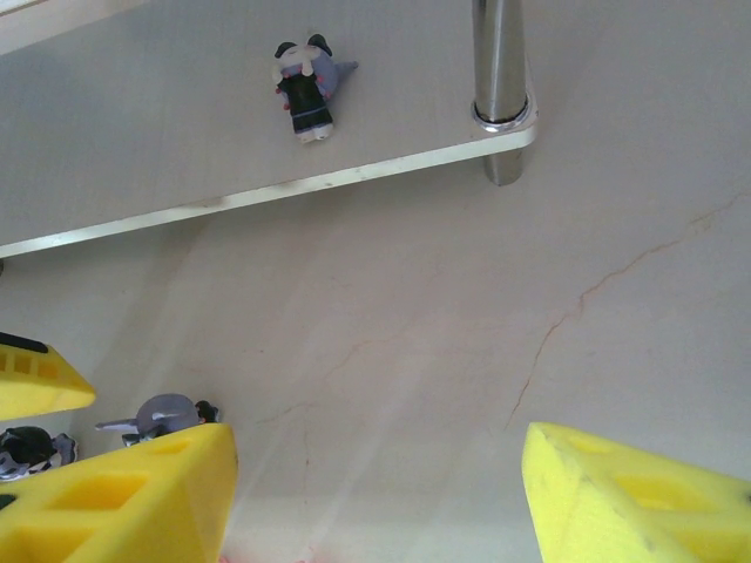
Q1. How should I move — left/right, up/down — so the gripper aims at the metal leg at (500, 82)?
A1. Correction is 0.058 meters right and 0.059 meters up.

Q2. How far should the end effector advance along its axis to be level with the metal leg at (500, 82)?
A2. Around 0.171 meters forward.

